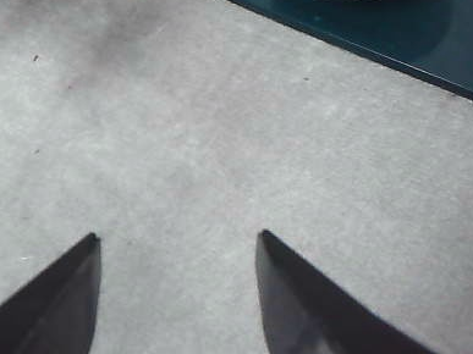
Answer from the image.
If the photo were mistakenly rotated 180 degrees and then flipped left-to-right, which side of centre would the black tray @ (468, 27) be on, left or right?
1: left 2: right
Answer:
2
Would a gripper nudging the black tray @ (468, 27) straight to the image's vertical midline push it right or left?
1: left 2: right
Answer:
1
